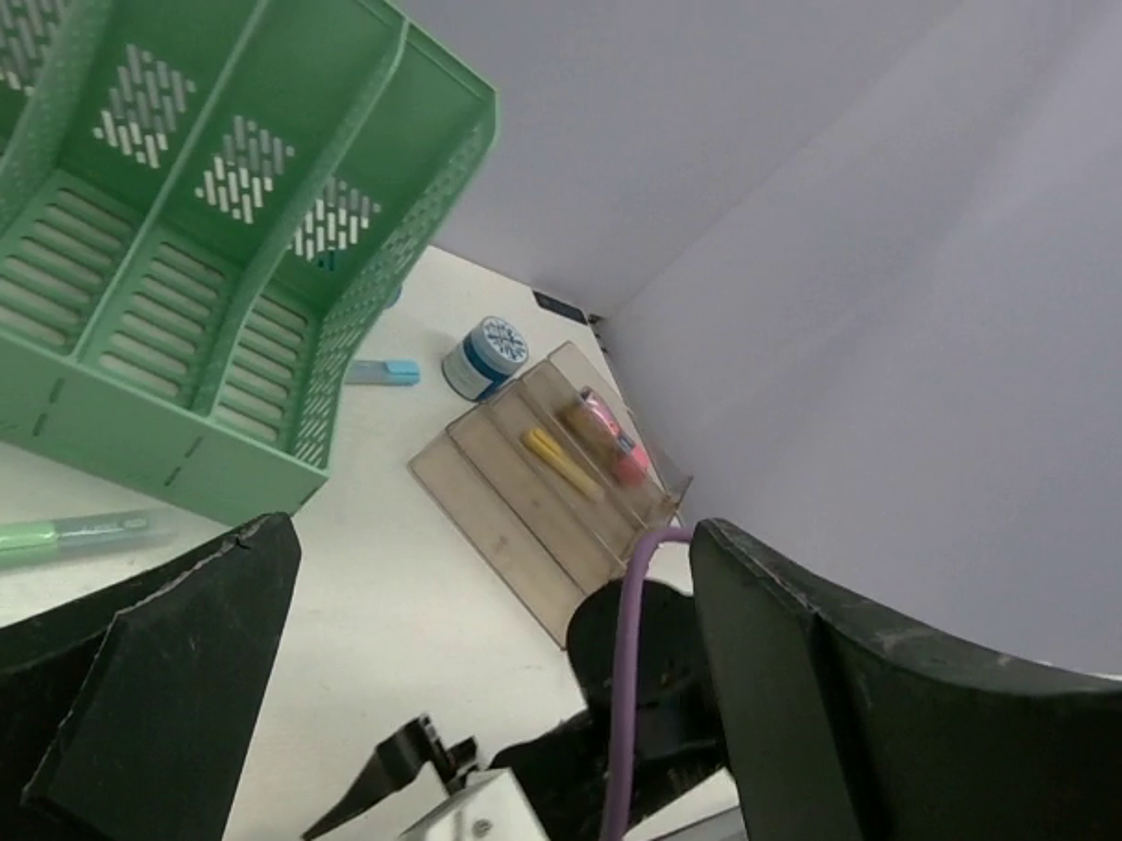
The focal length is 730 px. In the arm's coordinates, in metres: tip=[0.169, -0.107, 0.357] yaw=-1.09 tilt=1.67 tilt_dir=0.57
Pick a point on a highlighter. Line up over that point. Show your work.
Highlighter: pixel (60, 540)
Where the gripper would land: below the image
Offset right in the image ≈ -0.063 m
Offset up in the image ≈ 0.169 m
Image right, in the arm's axes = (cos(yaw), sin(yaw)) = (cos(-1.09), sin(-1.09)) = (0.462, -0.887)
Image up, in the arm's axes = (-sin(yaw), cos(yaw)) = (0.887, 0.462)
Move = offset right × image right + offset up × image up = -0.063 × (0.462, -0.887) + 0.169 × (0.887, 0.462) = (0.121, 0.134) m
Goal = tip + move = (0.169, -0.107) + (0.121, 0.134) = (0.290, 0.027) m
Distance to move = √(0.121² + 0.134²) = 0.181 m
Lined up already (within 0.02 m)? 0.181 ≥ 0.02, so no
